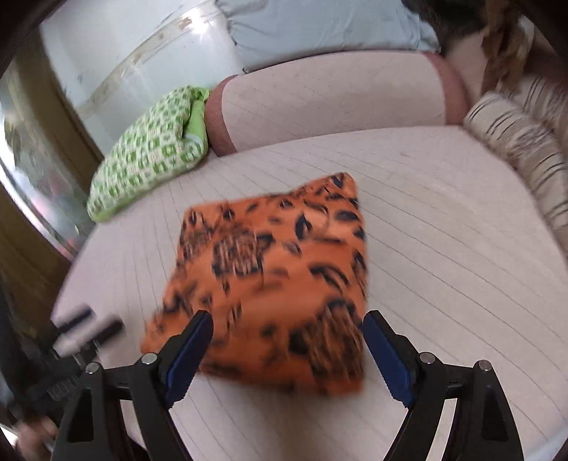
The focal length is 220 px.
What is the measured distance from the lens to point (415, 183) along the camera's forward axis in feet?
1.036

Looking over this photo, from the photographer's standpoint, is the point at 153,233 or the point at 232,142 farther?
the point at 232,142

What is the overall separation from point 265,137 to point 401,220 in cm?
46.5

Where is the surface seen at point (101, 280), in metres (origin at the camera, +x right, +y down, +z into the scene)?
(-0.408, 0.103, 0.369)

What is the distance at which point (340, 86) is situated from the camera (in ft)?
1.598

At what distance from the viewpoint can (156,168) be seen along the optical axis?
56.2 centimetres

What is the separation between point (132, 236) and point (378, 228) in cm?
50.9

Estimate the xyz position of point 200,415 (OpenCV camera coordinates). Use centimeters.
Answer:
(-8.5, 18.3, 15.4)

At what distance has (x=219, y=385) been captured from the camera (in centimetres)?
17.7

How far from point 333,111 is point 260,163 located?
0.242 meters

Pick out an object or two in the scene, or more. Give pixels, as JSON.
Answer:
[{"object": "orange cloth", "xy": [275, 270]}]

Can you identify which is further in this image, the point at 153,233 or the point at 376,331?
the point at 153,233

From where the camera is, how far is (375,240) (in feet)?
0.847

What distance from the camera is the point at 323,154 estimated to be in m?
0.453

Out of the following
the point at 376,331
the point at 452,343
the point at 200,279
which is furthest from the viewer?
the point at 200,279

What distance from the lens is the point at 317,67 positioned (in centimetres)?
49.1

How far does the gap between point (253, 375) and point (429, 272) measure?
20.8 centimetres

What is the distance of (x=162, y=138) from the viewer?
0.535m
